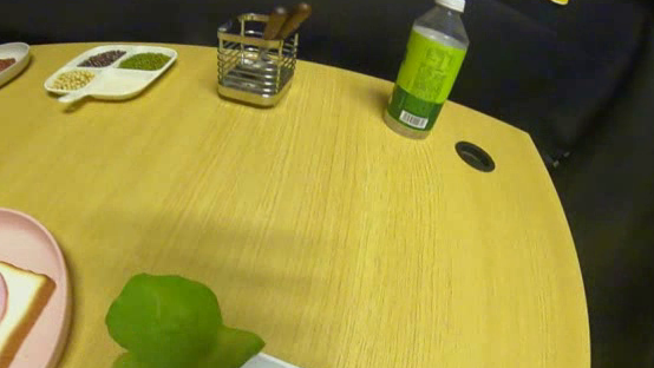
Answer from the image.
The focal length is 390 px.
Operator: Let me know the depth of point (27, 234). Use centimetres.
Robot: 23.2
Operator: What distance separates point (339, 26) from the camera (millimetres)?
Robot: 578
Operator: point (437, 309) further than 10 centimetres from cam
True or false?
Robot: true
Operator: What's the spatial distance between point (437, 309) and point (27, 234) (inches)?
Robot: 13.3
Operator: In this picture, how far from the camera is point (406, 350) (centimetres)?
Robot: 26.0
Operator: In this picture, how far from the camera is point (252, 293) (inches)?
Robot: 10.4
